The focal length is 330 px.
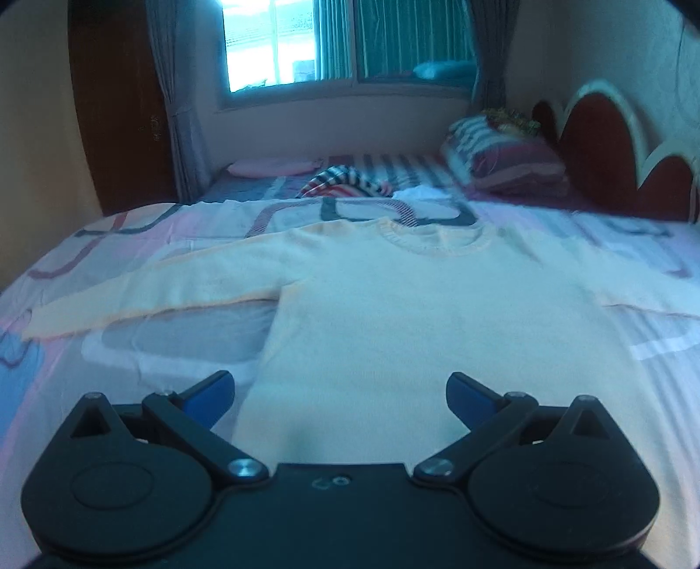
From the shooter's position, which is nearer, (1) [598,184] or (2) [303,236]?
(2) [303,236]

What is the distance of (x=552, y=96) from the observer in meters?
1.36

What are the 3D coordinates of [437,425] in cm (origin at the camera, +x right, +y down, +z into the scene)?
(6.6, 8.9, 21.2)

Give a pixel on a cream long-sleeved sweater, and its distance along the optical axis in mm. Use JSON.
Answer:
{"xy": [420, 315], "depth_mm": 304}

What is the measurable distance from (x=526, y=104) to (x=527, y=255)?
1853mm

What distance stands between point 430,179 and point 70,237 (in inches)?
55.63

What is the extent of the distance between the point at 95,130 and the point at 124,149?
1.090 ft

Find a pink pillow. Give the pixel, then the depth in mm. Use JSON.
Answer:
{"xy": [271, 166], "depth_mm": 1650}

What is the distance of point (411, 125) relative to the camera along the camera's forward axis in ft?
5.70

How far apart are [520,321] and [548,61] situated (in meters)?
2.07

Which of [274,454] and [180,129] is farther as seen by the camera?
[180,129]

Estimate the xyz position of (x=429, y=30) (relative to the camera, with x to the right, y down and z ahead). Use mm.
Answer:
(554, -1727, 1529)

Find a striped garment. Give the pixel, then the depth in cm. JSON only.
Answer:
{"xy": [345, 186], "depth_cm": 95.6}

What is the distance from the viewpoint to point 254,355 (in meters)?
0.28

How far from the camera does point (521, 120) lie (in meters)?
1.26

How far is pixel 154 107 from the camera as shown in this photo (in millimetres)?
1560

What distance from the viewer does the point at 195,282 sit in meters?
0.37

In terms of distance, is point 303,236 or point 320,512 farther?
point 303,236

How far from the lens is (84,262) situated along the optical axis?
41.8cm

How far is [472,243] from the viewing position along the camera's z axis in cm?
41.8
